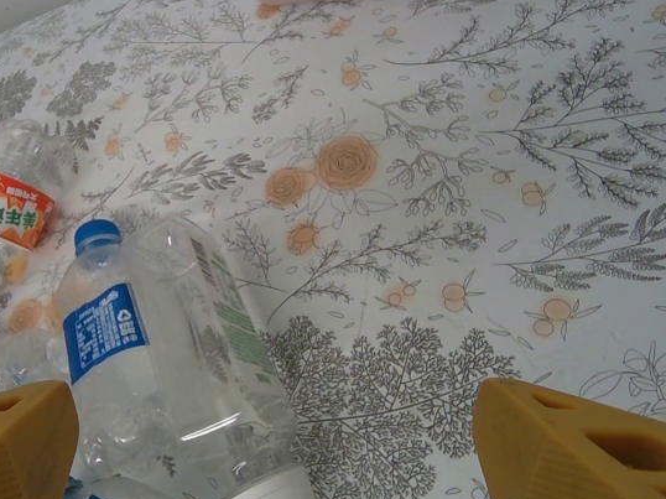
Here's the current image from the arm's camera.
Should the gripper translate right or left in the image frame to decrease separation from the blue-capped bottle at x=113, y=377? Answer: left
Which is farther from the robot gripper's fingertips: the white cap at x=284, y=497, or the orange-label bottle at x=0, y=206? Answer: the orange-label bottle
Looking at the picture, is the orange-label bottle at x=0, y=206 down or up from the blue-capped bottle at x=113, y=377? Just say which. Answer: up
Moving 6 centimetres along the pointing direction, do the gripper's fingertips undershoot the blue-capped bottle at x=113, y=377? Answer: yes
